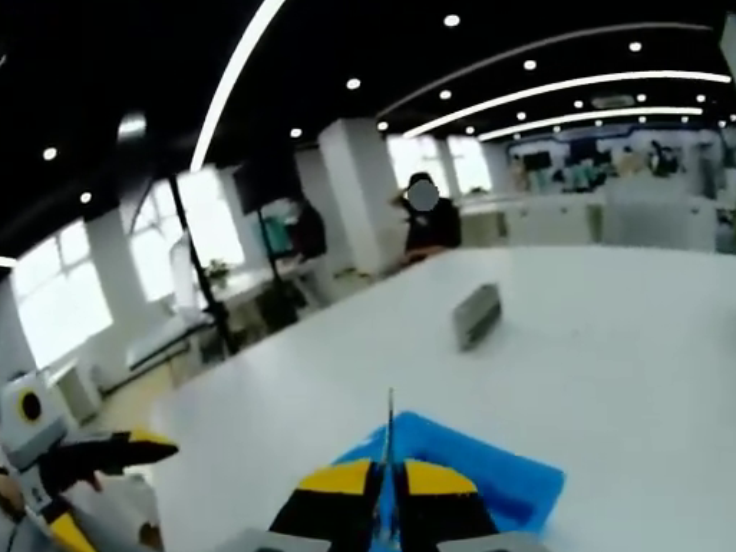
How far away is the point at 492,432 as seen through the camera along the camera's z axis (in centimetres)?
26.6

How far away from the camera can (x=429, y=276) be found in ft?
3.06

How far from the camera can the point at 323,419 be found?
0.38m

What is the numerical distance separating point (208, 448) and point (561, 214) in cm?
262.0

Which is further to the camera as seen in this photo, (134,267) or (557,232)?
(134,267)

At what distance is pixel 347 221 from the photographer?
13.806 feet

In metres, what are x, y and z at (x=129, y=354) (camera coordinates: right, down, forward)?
(-0.698, 0.201, 0.660)

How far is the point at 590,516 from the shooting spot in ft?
0.42

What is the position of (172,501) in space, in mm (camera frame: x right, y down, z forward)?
(-262, 278, 249)

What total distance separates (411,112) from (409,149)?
2.419ft

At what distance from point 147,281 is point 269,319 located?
208.0cm

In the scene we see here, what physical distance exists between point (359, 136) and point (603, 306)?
12.817ft

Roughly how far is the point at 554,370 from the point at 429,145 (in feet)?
18.01

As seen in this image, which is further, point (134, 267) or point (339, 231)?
point (339, 231)

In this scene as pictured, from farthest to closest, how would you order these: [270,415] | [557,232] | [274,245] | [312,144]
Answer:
1. [312,144]
2. [557,232]
3. [274,245]
4. [270,415]

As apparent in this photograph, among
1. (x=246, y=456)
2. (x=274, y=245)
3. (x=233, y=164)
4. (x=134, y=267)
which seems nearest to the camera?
(x=246, y=456)

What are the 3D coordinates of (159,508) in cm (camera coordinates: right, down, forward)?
(-28.1, 28.7, 23.4)

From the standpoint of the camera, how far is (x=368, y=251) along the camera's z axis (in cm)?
412.8

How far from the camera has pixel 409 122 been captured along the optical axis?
483.8 centimetres

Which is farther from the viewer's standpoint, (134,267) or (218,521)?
(134,267)

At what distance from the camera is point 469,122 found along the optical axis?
16.467 ft

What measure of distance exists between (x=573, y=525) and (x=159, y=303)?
168.73 inches

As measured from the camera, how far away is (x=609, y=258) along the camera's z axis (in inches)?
24.85
